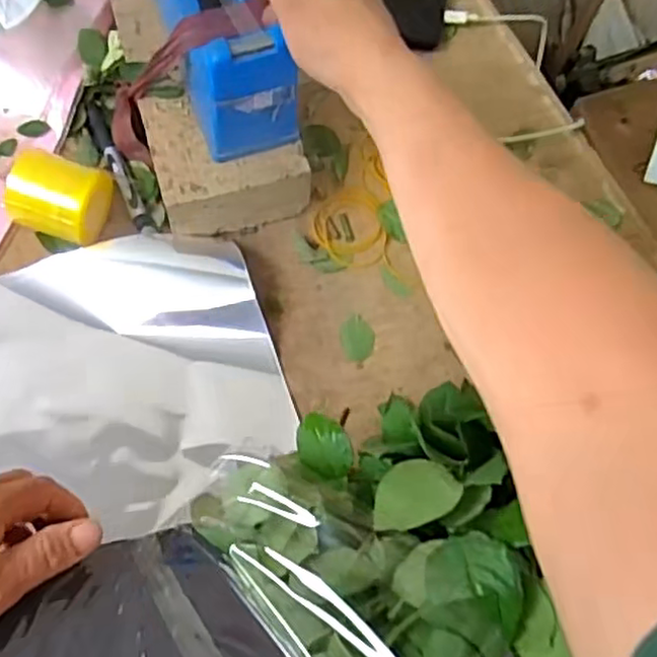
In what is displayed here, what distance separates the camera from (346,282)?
1.747ft

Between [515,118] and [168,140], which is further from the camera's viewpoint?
[515,118]

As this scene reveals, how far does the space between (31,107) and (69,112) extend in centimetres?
3.1

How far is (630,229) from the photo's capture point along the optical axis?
1.822 feet

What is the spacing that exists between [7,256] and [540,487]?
428 millimetres

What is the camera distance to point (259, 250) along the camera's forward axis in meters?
0.535

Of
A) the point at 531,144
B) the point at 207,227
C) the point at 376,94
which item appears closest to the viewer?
the point at 376,94

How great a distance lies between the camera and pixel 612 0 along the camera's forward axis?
1701mm

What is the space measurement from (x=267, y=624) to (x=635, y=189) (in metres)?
0.990

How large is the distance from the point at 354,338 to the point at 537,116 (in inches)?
10.19

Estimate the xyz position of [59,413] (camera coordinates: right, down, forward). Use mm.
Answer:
(-190, 60, 463)

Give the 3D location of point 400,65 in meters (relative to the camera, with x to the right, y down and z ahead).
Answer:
(0.034, -0.127, 0.330)

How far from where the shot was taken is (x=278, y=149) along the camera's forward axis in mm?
504

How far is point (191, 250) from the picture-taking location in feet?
1.726

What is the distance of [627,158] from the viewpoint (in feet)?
3.661

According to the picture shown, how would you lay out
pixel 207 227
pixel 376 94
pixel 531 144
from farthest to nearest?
pixel 531 144, pixel 207 227, pixel 376 94

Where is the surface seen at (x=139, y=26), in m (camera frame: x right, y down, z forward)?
(-0.158, -0.253, 0.546)

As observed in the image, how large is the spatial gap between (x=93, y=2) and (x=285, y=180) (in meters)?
0.251

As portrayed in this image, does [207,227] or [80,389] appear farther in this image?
[207,227]

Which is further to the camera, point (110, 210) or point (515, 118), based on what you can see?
point (515, 118)

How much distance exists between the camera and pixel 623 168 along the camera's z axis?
3.668ft

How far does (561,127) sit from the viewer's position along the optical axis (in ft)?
1.937

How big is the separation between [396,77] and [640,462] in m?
0.199
